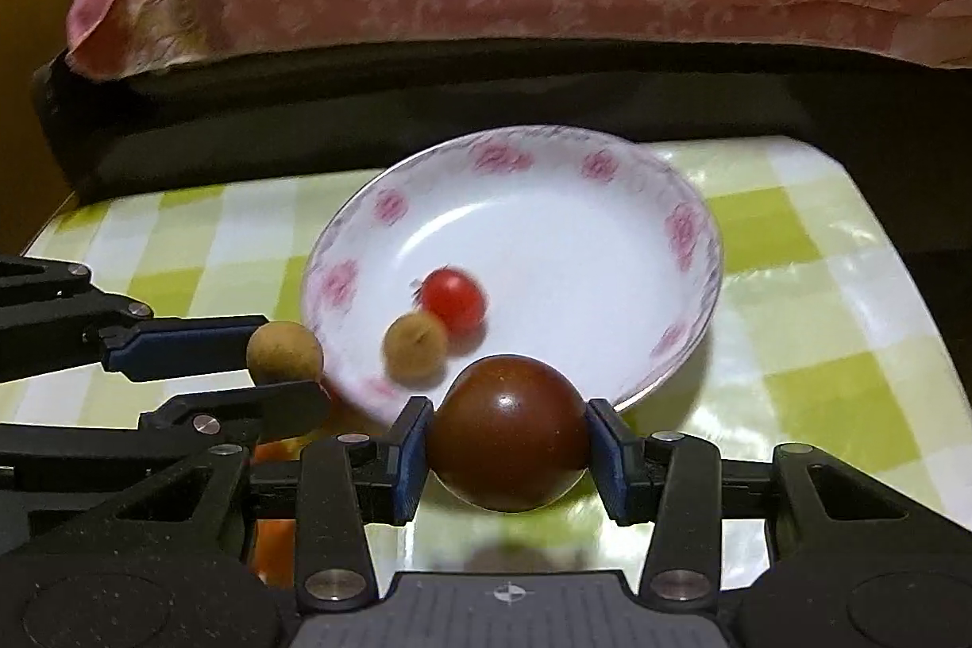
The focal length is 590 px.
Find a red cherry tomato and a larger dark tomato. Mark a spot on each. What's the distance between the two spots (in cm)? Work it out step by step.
Red cherry tomato: pixel (456, 297), depth ≈ 23.9 cm
Larger dark tomato: pixel (511, 440), depth ≈ 12.3 cm
Difference across the image ≈ 3.4 cm
Depth difference = 23.9 - 12.3 = 11.6 cm
Distance = √(difference across the image² + depth difference²) = √(3.4² + 11.6²) = 12.1 cm
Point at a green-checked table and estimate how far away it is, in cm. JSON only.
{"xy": [810, 345], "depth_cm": 22.8}
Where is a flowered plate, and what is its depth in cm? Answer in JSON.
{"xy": [682, 235], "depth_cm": 25.1}
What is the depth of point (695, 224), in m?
0.25
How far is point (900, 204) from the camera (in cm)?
34.2
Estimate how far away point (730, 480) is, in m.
0.09
